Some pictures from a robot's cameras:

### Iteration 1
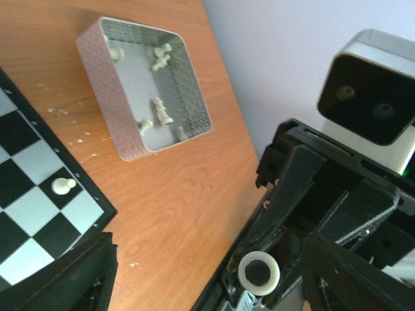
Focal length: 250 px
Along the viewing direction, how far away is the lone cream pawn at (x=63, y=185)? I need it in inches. 9.3
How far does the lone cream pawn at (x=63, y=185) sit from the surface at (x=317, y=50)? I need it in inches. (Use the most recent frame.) 24.7

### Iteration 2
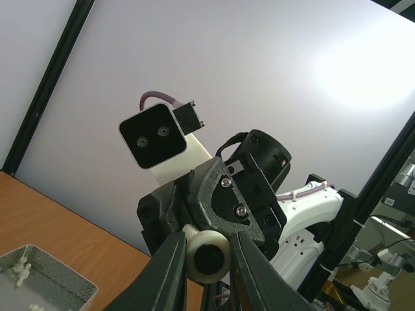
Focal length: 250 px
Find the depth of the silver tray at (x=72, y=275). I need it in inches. 19.2
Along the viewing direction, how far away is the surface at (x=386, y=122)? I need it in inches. 28.9
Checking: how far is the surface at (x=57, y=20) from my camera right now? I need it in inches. 28.2

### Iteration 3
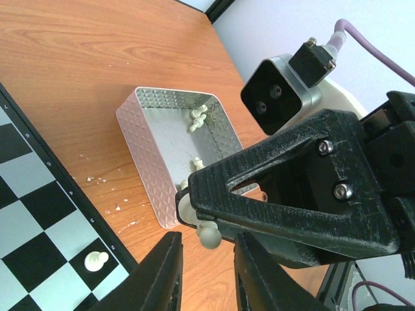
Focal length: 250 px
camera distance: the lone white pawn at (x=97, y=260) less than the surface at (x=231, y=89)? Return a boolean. True
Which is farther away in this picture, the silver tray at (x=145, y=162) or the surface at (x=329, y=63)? silver tray at (x=145, y=162)

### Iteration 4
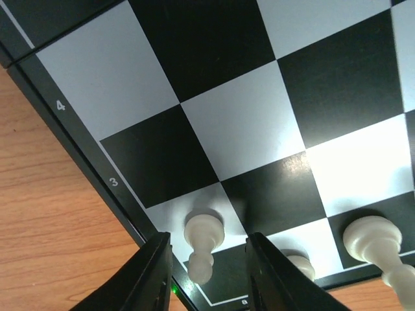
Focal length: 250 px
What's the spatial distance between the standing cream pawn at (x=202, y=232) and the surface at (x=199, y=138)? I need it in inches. 1.4

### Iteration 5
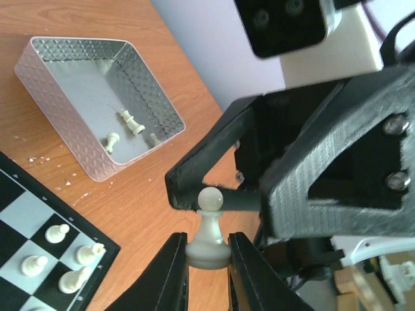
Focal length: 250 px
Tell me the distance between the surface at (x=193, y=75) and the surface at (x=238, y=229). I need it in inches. 15.4
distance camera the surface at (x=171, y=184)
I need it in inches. 3.8

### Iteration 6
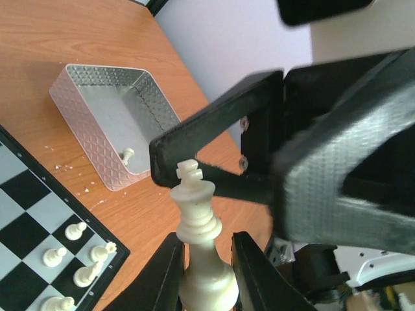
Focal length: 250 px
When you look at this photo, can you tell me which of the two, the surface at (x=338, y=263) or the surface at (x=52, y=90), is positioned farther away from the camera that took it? surface at (x=338, y=263)
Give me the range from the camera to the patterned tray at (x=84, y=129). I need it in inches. 12.7
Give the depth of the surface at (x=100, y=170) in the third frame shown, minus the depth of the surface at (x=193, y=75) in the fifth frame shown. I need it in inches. -14.3
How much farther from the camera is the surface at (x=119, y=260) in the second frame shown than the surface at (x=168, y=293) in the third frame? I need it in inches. 23.1
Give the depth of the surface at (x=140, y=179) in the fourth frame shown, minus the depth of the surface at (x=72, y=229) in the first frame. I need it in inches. -5.9
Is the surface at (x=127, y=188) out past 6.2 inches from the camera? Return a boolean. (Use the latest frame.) True
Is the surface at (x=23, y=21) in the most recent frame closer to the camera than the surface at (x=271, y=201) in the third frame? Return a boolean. False
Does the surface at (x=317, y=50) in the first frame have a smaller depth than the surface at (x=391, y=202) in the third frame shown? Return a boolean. False
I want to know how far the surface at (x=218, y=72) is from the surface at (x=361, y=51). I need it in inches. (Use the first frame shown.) 21.0
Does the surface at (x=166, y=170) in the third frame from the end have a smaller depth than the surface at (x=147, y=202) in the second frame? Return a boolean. True
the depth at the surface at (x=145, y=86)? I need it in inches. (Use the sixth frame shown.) 18.4
